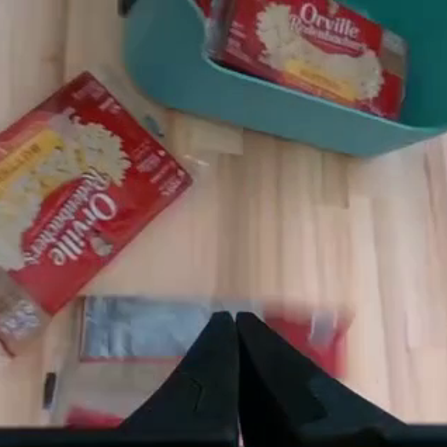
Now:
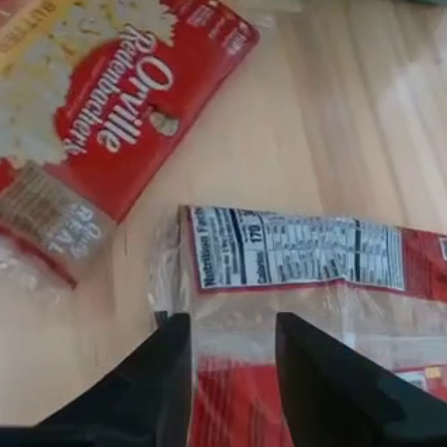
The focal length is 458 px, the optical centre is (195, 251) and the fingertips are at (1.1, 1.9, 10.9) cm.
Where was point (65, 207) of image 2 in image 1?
[16, 302]
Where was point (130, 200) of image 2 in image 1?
[63, 301]
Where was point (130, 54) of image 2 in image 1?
[88, 190]
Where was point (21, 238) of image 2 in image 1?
out of view
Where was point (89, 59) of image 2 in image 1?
[56, 192]
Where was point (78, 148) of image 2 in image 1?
[34, 259]
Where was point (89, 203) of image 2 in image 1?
[33, 300]
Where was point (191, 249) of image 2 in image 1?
[80, 330]
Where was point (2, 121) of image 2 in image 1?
out of view
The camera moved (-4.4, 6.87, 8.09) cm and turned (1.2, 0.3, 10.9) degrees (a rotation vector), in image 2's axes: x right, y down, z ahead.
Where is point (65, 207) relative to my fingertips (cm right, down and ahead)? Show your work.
In image 1: (16, 302)
Lens distortion: small
Corrected for the turn = (16, 302) rotated by (-1.2, -0.3, -10.9) degrees = (27, 345)
Shift in y = 345 − 207 = 138 px
Pixels from centre = 345 − 251 = 94 px
Depth = (focal length × move down − pixels from centre × move ahead) ÷ shift = (458 × 6.87 − 94 × 8.09) ÷ 138 = (3146.46 − 760.46) ÷ 138 = 2386 ÷ 138 = 17.3 cm
Right of the camera = (x − centre x) × depth ÷ focal length = (65 − 195) × 17.3 ÷ 458 = -4.9 cm
Down from the camera = (y − centre y) × depth ÷ focal length = (207 − 251) × 17.3 ÷ 458 = -1.7 cm
Offset = (right, down, depth) − fingertips = (-4.9, -1.7, 17.3) − (1.1, 1.9, 10.9) = (-6.0, -3.6, 6.4) cm
Between the fingers? no
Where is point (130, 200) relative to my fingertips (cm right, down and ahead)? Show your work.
In image 1: (63, 301)
Lens distortion: small
Corrected for the turn = (63, 301) rotated by (-1.2, -0.3, -10.9) degrees = (73, 335)
Shift in y = 335 − 200 = 135 px
Pixels from centre = 335 − 251 = 84 px
Depth = (focal length × move down − pixels from centre × move ahead) ÷ shift = (458 × 6.87 − 84 × 8.09) ÷ 135 = (3146.46 − 679.56) ÷ 135 = 2466.9 ÷ 135 = 18.3 cm
Right of the camera = (x − centre x) × depth ÷ focal length = (130 − 195) × 18.3 ÷ 458 = -2.6 cm
Down from the camera = (y − centre y) × depth ÷ focal length = (200 − 251) × 18.3 ÷ 458 = -2.0 cm
Offset = (right, down, depth) − fingertips = (-2.6, -2.0, 18.3) − (1.1, 1.9, 10.9) = (-3.7, -3.9, 7.4) cm
Between the fingers? no
